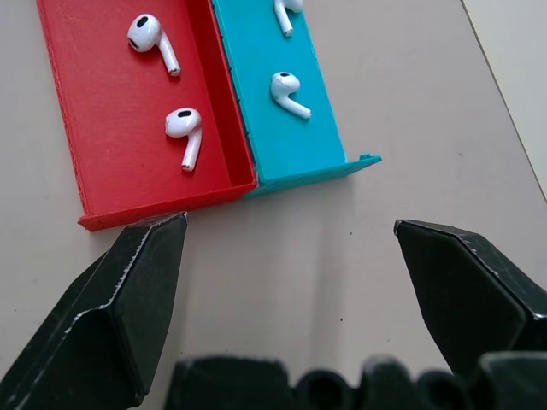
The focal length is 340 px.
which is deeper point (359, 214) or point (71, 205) point (359, 214)
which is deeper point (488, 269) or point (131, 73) point (131, 73)
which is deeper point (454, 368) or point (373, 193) point (373, 193)
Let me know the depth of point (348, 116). about 0.207 m
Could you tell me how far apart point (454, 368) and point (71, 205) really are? about 0.149 m
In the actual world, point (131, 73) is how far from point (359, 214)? about 0.142 m
